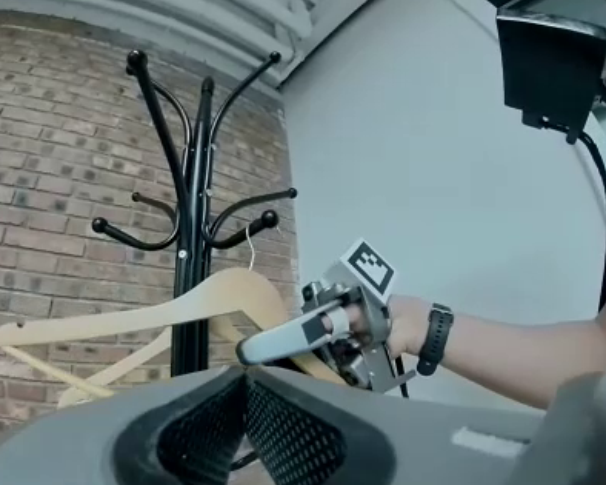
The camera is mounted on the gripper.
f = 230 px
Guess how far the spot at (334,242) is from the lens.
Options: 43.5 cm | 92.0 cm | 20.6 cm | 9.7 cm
92.0 cm
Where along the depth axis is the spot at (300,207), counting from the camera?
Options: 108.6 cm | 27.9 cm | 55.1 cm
108.6 cm
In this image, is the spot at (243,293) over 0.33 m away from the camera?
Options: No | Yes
No
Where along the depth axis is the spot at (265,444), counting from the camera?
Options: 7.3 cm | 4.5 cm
7.3 cm
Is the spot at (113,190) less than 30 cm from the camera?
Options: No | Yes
No
